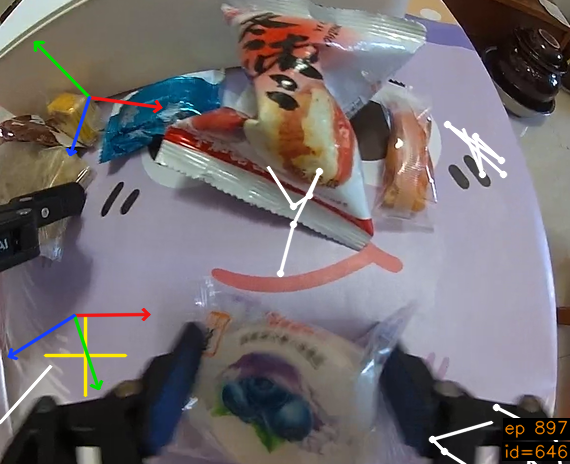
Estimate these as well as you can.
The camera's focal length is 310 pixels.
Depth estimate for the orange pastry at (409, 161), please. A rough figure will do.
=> About 123 mm.
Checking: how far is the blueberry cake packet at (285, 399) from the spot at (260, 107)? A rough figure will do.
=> It comes to 85 mm.
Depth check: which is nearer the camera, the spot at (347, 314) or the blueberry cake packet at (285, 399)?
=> That would be the blueberry cake packet at (285, 399).
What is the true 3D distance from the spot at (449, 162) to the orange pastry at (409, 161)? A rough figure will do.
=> Best guess: 35 mm.
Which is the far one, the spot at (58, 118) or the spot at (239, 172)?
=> The spot at (58, 118) is the farther one.
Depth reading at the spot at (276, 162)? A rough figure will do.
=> 99 mm.
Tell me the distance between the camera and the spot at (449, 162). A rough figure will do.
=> Somewhere near 139 mm.
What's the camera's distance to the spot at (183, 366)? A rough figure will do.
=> Approximately 85 mm.
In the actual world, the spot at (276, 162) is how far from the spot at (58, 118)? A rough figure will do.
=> They're about 159 mm apart.
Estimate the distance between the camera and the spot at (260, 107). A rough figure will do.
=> It's roughly 85 mm from the lens.
